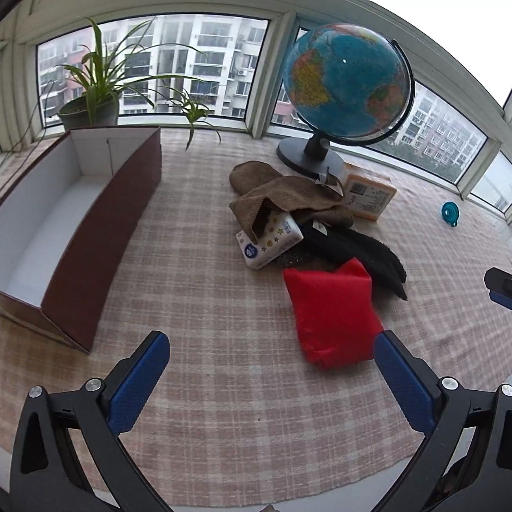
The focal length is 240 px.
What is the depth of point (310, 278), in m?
0.258
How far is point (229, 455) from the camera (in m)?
0.170
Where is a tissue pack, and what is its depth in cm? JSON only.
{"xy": [271, 239], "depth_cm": 28.1}
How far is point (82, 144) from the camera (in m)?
0.286
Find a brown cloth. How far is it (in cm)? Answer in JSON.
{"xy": [285, 195], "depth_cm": 30.6}
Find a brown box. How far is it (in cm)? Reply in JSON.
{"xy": [80, 243], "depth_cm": 16.5}
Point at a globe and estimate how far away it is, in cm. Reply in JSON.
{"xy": [345, 84], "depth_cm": 28.5}
